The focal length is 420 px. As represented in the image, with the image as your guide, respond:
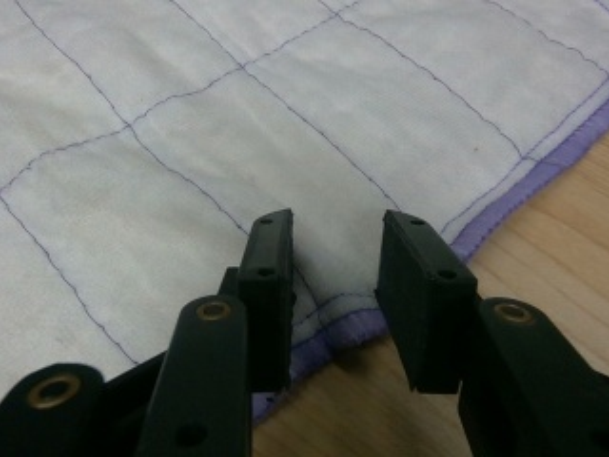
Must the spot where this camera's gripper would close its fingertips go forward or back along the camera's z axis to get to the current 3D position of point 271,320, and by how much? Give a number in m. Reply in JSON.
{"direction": "back", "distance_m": 0.039}

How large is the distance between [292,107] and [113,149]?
0.059 meters

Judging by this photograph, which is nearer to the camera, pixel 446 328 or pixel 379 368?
pixel 446 328

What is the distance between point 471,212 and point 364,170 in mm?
34

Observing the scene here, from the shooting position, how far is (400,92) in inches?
5.54

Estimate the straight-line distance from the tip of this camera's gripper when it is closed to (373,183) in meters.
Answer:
0.029

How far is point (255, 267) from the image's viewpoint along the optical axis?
0.074 m

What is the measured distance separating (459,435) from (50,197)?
5.16 inches

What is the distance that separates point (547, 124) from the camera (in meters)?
0.138

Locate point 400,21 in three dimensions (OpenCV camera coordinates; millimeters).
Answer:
(36, -78, 156)

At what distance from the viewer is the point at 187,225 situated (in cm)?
11.7

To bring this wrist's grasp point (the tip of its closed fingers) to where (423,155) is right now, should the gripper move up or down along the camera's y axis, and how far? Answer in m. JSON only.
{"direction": "up", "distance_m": 0.030}

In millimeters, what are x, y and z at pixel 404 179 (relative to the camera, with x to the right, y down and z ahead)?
(31, -15, 128)

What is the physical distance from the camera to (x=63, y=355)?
0.301 ft

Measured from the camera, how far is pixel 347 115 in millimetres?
136

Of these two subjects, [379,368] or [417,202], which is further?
[417,202]

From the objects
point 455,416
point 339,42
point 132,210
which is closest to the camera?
point 455,416

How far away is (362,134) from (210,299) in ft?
0.272

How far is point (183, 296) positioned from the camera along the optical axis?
9.9 centimetres

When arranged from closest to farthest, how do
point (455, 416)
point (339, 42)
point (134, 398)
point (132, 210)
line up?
point (134, 398)
point (455, 416)
point (132, 210)
point (339, 42)

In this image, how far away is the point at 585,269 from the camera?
11.7 centimetres

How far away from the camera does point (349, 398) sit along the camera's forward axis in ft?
0.333

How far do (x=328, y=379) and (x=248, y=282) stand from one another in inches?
1.79

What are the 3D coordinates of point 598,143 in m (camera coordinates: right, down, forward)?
(0.096, -0.028, 0.136)

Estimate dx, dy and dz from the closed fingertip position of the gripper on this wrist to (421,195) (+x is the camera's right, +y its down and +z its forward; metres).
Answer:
(0.029, -0.017, 0.013)

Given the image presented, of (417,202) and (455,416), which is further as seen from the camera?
(417,202)

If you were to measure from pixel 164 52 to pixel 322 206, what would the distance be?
8.2 centimetres
